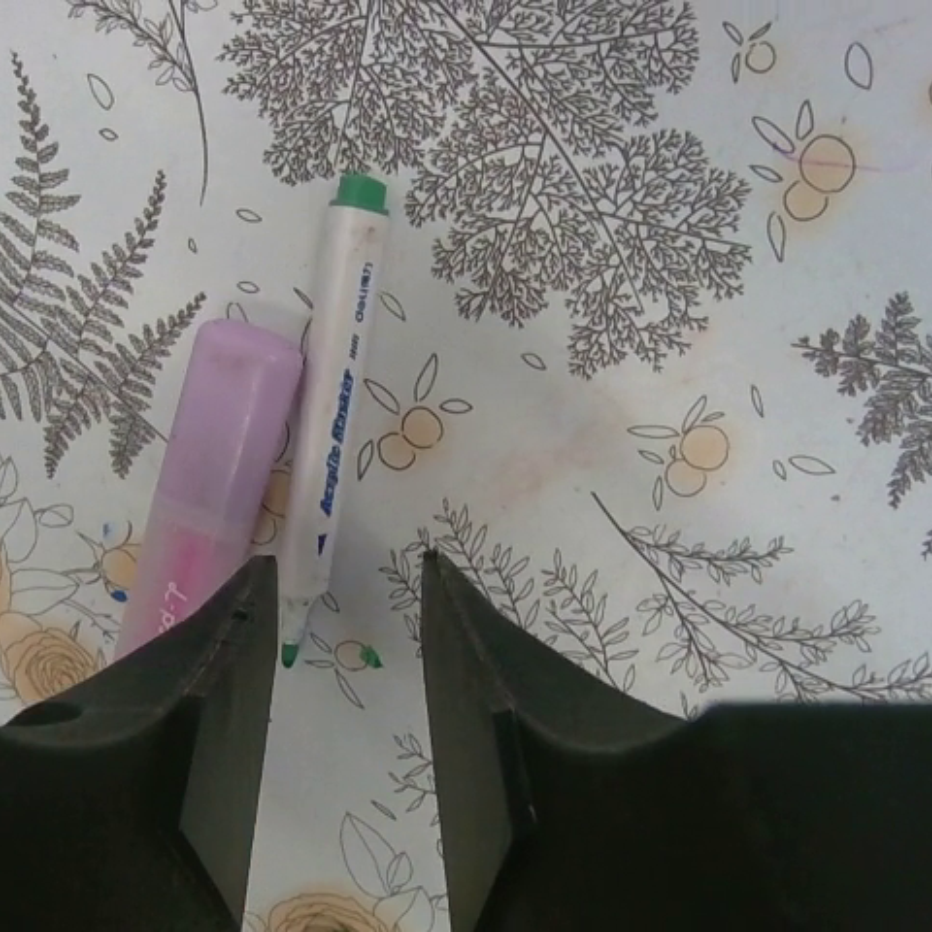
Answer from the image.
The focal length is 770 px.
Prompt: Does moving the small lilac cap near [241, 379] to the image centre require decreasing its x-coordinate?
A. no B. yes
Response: A

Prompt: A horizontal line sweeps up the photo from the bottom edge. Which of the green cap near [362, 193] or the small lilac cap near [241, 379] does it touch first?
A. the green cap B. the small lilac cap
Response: B

